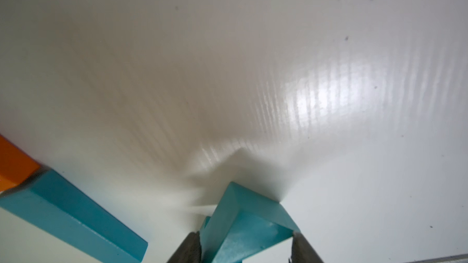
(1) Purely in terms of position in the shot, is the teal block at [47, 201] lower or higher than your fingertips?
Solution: The teal block at [47, 201] is higher in the shot.
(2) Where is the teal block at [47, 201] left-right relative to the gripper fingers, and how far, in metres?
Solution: Estimate: 0.110 metres left.
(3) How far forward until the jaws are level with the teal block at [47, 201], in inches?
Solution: It's 0.4 inches.
